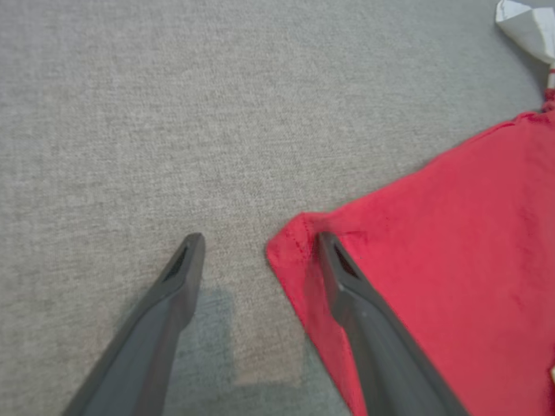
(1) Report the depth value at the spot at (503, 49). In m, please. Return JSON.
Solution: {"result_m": 0.252}
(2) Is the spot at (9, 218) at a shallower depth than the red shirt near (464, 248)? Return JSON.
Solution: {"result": true}
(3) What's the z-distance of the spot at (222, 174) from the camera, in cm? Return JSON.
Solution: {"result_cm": 11.5}
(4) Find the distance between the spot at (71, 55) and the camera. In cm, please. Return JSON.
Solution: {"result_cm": 11.7}
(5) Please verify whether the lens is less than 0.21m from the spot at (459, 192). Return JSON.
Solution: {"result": true}
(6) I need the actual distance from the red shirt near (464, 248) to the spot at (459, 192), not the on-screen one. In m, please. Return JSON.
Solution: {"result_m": 0.029}
